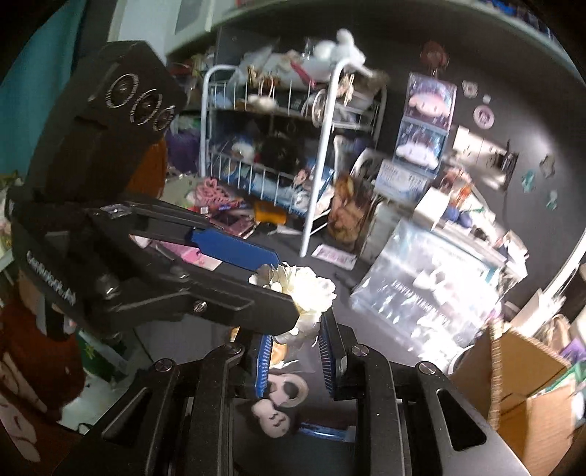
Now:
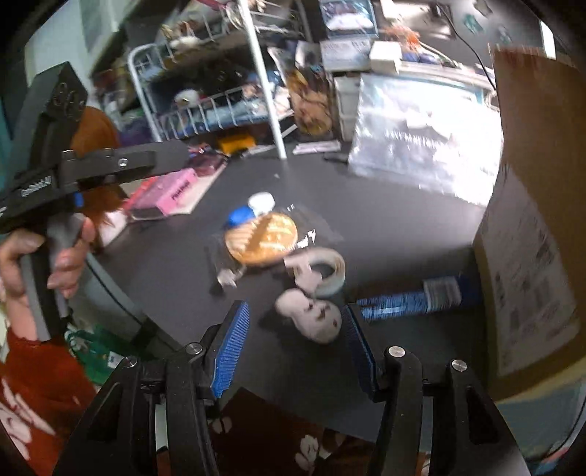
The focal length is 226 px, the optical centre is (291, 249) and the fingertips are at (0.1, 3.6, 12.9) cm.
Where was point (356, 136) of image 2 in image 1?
[369, 274]
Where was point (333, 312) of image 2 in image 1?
[286, 422]
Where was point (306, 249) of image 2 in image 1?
[286, 370]
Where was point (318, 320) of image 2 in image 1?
[274, 426]
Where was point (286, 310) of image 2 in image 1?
[258, 413]
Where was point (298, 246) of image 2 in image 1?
[281, 366]
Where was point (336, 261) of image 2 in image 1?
[302, 389]
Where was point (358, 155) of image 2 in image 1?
[361, 292]
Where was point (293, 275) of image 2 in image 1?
[270, 389]
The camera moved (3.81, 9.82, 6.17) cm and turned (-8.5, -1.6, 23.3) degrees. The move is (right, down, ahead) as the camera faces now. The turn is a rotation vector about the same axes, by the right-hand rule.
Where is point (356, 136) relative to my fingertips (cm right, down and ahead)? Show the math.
Match in image 1: (369, 274)
Lens distortion: too large to triangulate
Estimated depth ≈ 28.6 cm
Right of the camera ≈ 9.3 cm
Down from the camera ≈ -16.3 cm
From the fingertips = (right, down, depth) − fingertips = (9.3, -16.3, 28.6) − (0.1, 3.6, 12.9) = (9.2, -19.9, 15.7) cm
Is that point where the fingertips would close? no
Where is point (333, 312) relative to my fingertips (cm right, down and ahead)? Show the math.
Match in image 1: (286, 422)
Lens distortion: too large to triangulate
Estimated depth ≈ 14.8 cm
Right of the camera ≈ 2.8 cm
Down from the camera ≈ 4.3 cm
From the fingertips = (right, down, depth) − fingertips = (2.8, 4.3, 14.8) − (0.1, 3.6, 12.9) = (2.7, 0.7, 1.9) cm
Is that point where the fingertips would close? no
